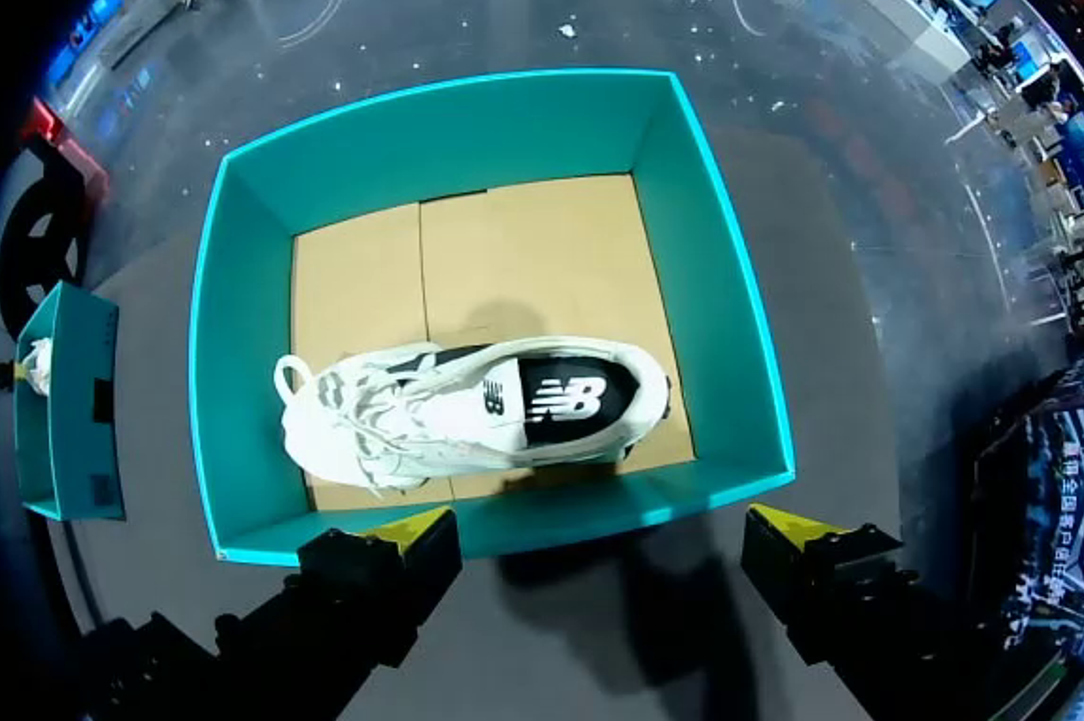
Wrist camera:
Measure the straight-line distance from the white sneaker at (397, 418) to the white tongue at (486, 412). In centimeters, please.
=> Estimated: 6.4 centimetres.
Edge to edge, how wide is the white sneaker at (397, 418), in centimeters?
=> About 7.3 centimetres.
How far apart, point to point, are the teal shoebox at (469, 134) and the black insole at (575, 397), in centimeters?
=> It's about 22.3 centimetres.
